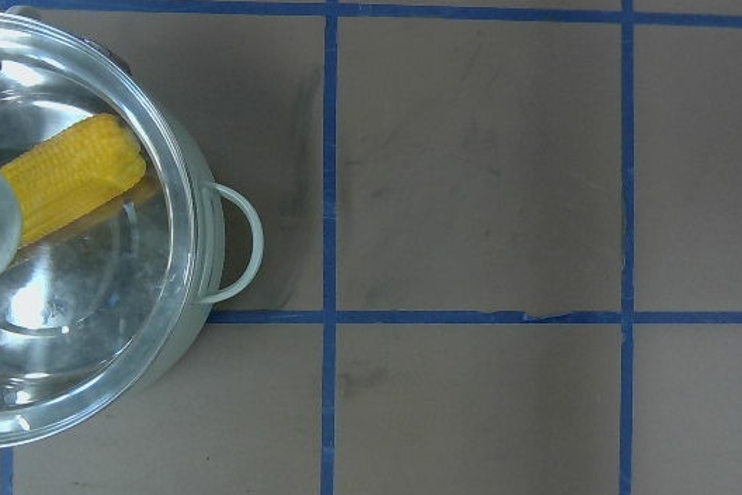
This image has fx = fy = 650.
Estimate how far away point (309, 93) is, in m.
0.501
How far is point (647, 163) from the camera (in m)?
0.514
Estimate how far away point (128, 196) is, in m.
0.436
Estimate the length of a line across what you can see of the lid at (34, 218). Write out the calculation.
Actual size ≈ 23.7 cm
Edges: (34, 20), (34, 438)
Size in the image = 438 − 20 = 418 px
